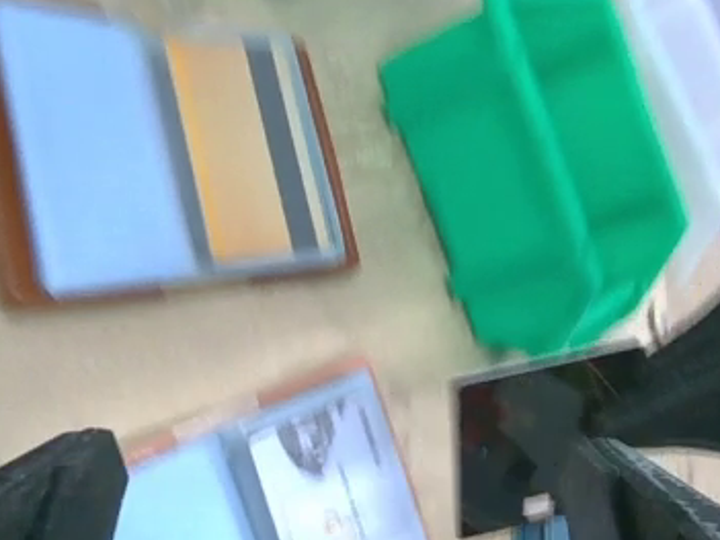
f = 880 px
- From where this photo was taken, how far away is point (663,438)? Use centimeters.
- 25.4 centimeters
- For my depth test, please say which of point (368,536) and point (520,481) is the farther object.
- Point (368,536)
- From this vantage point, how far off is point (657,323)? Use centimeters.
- 51.7 centimeters
